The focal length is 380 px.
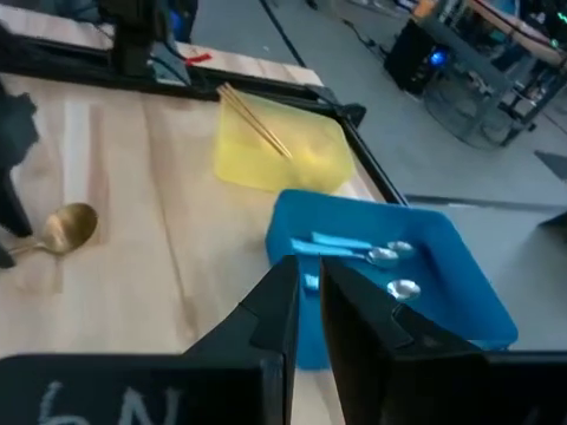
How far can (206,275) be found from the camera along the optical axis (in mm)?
396

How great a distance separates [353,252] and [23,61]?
0.49 meters

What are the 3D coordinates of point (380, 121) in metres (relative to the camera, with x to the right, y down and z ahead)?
(0.717, -0.676, 2.837)

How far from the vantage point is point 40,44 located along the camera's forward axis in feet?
1.73

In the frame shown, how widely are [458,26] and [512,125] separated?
105.2cm

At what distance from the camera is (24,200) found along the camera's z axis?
375 millimetres

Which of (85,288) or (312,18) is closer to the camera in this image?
(85,288)

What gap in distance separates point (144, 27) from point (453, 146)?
9.555 ft

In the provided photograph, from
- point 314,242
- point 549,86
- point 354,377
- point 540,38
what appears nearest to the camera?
point 354,377

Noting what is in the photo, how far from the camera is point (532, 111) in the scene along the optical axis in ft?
10.77

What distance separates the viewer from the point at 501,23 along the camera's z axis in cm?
295.8

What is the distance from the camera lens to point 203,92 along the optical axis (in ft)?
1.99

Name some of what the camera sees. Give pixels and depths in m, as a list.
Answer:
- blue bin (401, 283): 0.475 m

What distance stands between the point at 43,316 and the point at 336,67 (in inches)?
128.10

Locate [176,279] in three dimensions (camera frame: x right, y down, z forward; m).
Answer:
(-0.105, 0.066, 0.379)

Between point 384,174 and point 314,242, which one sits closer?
point 314,242

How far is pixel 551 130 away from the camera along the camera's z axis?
4122 millimetres

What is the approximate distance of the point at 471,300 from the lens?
47.3 centimetres
